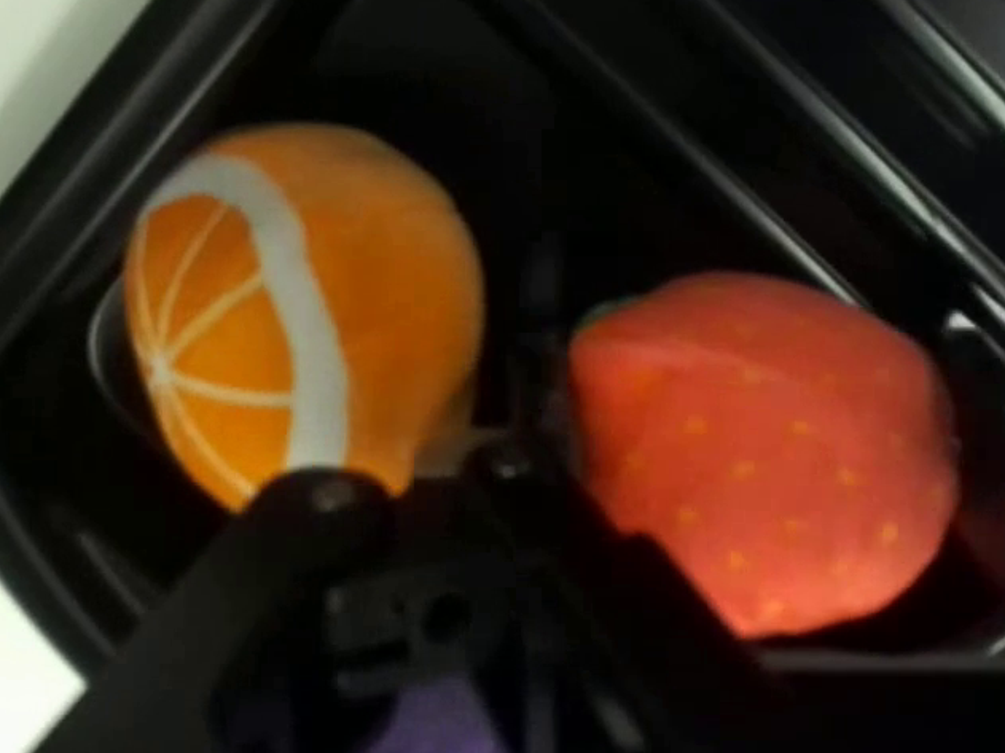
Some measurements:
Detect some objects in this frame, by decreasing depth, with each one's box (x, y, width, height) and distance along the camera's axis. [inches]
orange fruit plush toy: [570, 274, 387, 363], 5.7 in
orange fruit plush toy: [124, 126, 360, 383], 5.5 in

